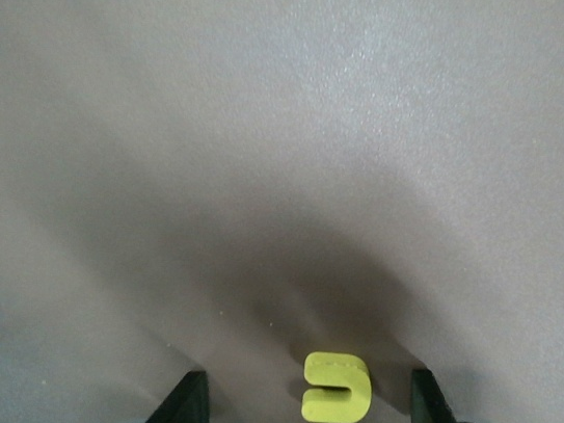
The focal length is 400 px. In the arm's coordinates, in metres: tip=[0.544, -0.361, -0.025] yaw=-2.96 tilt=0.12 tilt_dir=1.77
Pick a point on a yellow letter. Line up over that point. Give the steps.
Yellow letter: pixel (343, 405)
Where the gripper would land: (310, 383)
Offset right in the picture ≈ 0.013 m
Offset up in the picture ≈ 0.005 m (measured in the arm's xy plane; from this camera angle, the point appears below the landing spot)
Picture right, in the arm's axes = (cos(yaw), sin(yaw)) = (cos(-2.96), sin(-2.96)) = (-0.984, -0.181)
Picture up, in the arm's axes = (-sin(yaw), cos(yaw)) = (0.181, -0.984)
Move = offset right × picture right + offset up × picture up = 0.013 × (-0.984, -0.181) + 0.005 × (0.181, -0.984) = (-0.012, -0.007) m
New position = tip + move = (0.544, -0.361) + (-0.012, -0.007) = (0.532, -0.368) m
Length of the move = √((-0.012)² + (-0.007)²) = 0.014 m
Lined up to begin with (within 0.02 m)? 0.014 < 0.02, so yes
